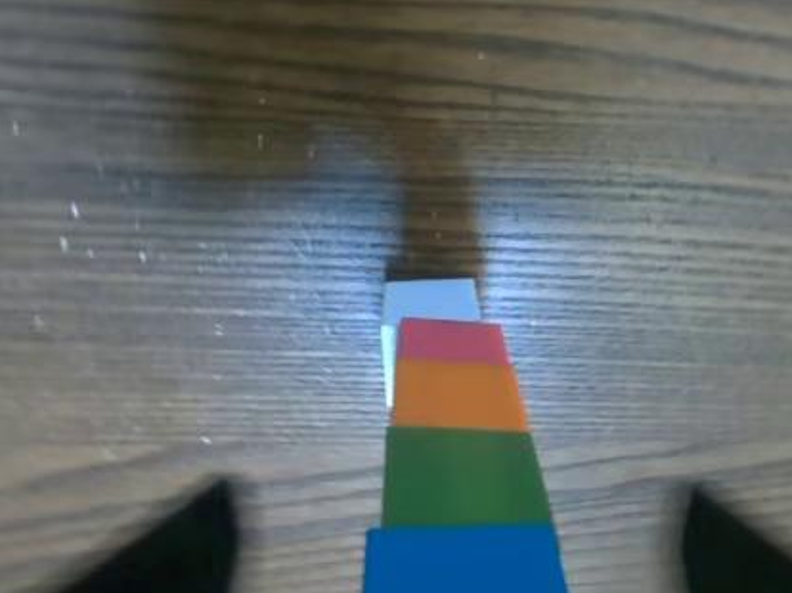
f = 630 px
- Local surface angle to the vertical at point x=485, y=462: 0°
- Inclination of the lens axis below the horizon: 64°
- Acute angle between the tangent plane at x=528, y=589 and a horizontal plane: 75°
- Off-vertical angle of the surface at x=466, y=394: 3°
